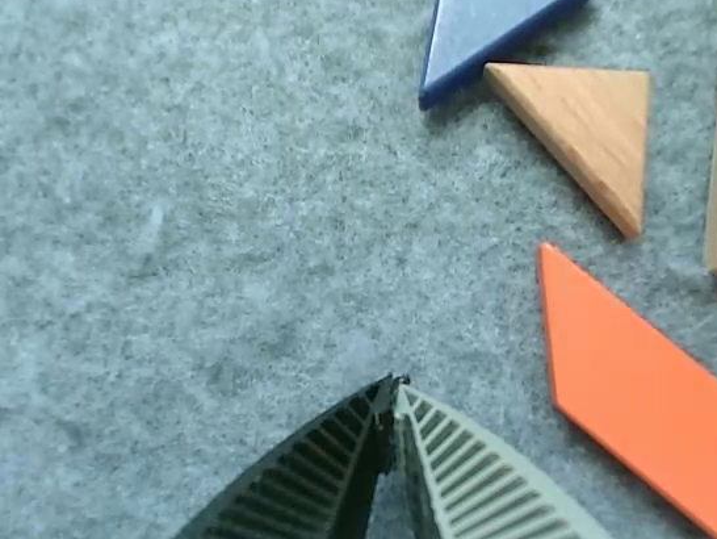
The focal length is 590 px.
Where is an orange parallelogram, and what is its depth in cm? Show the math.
Location: (645, 398)
Edge pixels: (605, 447), (683, 351)
Size in pixels = sqrt((683 - 605)^2 + (447 - 351)^2) = 124 px
Actual size: about 2.5 cm
Depth = focal length * actual size / size in pixels = 590 * 2.5 / 124 = 11.9 cm
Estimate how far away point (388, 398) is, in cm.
12.1
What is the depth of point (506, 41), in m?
0.126
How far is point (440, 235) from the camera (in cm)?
13.3
